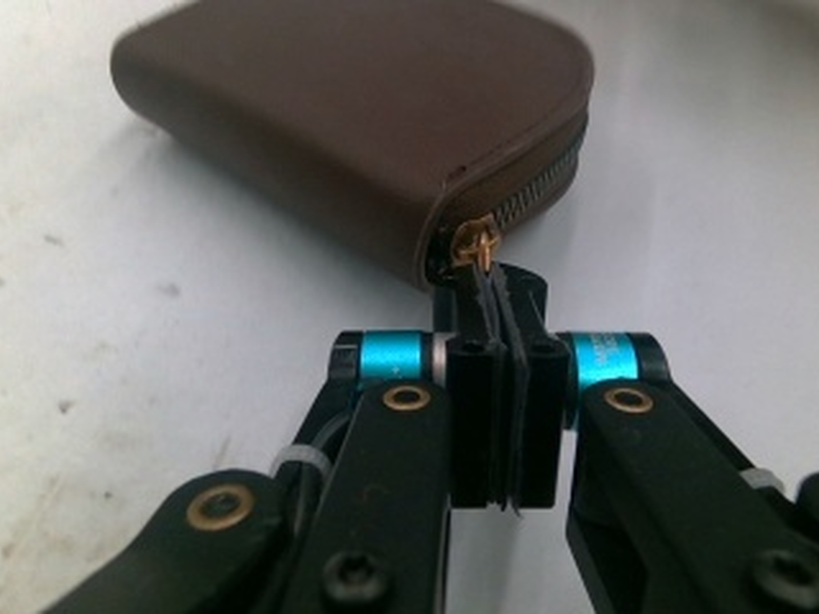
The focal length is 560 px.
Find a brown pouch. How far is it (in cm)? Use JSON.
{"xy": [341, 121], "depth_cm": 12.5}
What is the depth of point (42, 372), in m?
0.114
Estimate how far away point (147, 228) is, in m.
0.137
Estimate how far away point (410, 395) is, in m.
0.074
